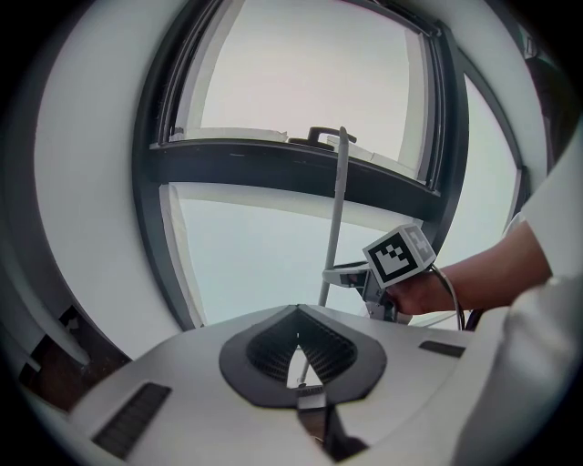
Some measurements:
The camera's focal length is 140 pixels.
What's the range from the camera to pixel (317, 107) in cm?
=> 28.7
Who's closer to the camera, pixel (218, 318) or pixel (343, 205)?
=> pixel (343, 205)
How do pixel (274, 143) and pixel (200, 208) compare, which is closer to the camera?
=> pixel (274, 143)
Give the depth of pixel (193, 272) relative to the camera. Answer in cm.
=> 45.9
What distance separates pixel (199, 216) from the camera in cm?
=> 37.4
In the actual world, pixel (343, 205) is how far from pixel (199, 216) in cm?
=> 43.5
